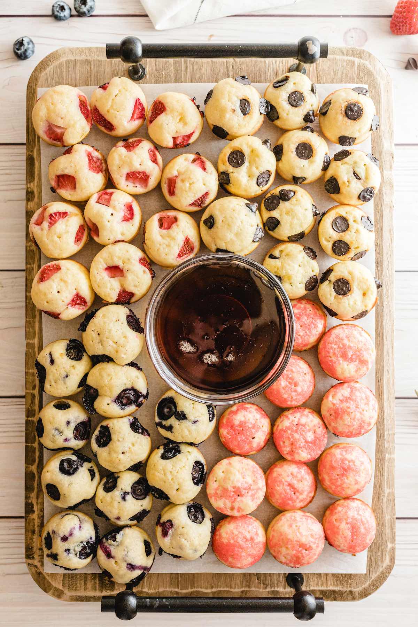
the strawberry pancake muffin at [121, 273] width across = 47mm
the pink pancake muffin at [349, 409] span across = 45mm
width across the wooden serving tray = 296mm
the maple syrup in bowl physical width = 109mm
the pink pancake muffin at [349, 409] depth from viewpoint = 581mm
